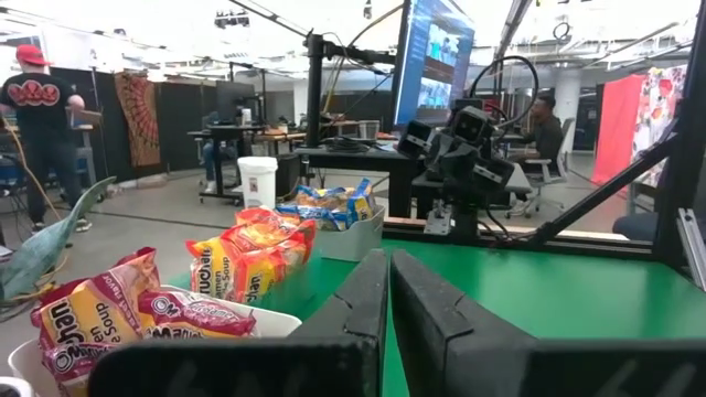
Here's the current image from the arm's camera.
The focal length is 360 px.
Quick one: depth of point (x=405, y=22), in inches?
37.0in
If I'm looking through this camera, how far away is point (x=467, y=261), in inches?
25.6in
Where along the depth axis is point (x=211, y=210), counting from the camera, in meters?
4.183m
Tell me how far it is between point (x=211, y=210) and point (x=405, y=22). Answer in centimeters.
376.6cm
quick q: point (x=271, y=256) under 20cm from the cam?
nope
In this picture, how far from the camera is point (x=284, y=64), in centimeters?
536.3cm
